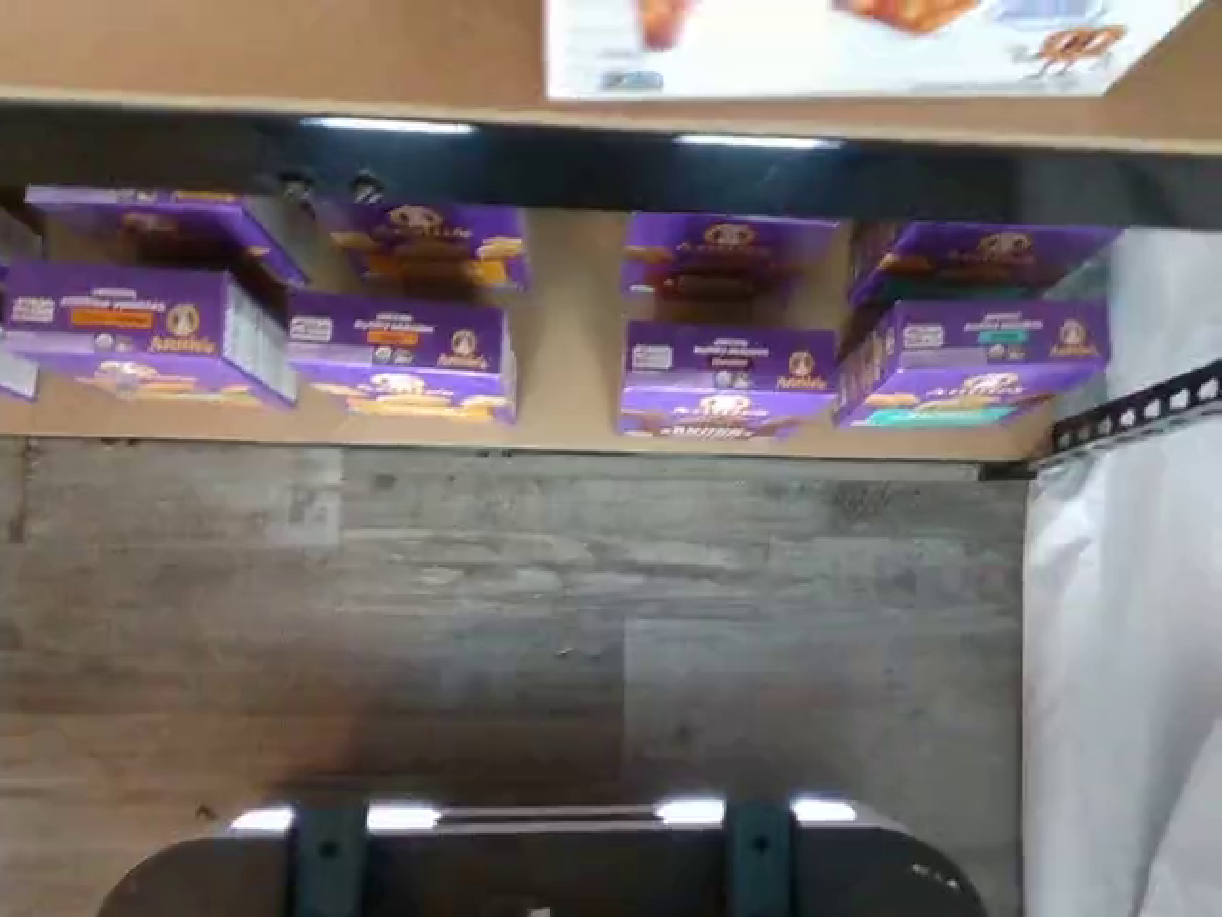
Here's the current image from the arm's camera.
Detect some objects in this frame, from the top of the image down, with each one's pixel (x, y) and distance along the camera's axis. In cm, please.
- white cardboard box: [596, 48], 26.2 cm
- purple snack box: [163, 224], 78.4 cm
- purple snack box: [388, 241], 83.5 cm
- purple snack box: [669, 255], 83.9 cm
- purple snack box: [907, 260], 84.1 cm
- purple snack box: [132, 333], 73.2 cm
- purple snack box: [380, 356], 73.8 cm
- purple snack box: [927, 363], 75.2 cm
- purple snack box: [680, 381], 74.2 cm
- white plastic sheet: [1123, 661], 95.1 cm

